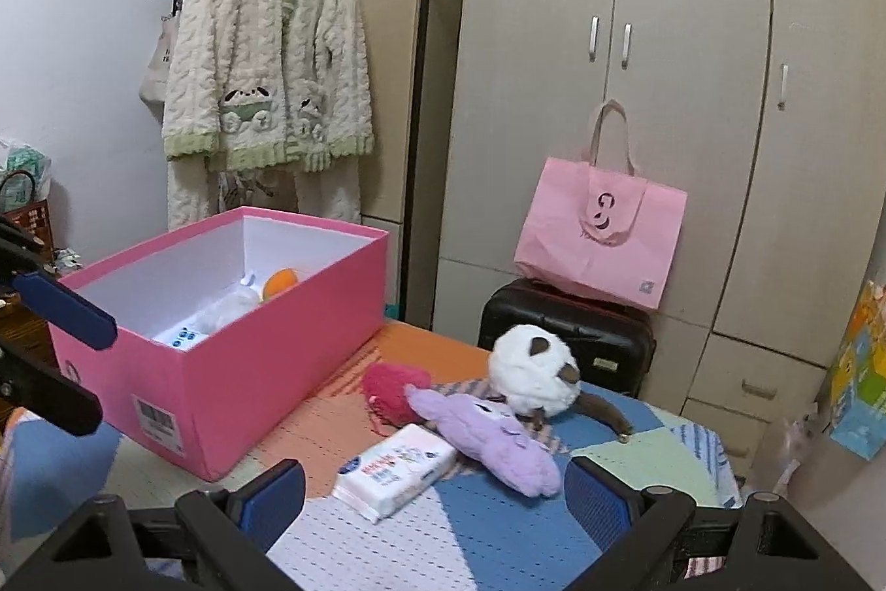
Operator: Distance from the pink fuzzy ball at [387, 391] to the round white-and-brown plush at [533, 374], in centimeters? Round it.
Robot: 12 centimeters
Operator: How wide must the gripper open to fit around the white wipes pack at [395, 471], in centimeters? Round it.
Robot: 5 centimeters
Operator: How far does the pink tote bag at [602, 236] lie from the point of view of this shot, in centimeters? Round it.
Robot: 92 centimeters
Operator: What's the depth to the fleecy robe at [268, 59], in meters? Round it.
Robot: 0.92 meters
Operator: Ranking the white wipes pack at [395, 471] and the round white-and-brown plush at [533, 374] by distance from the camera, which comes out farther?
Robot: The round white-and-brown plush
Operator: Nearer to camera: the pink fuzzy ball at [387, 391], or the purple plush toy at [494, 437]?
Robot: The purple plush toy
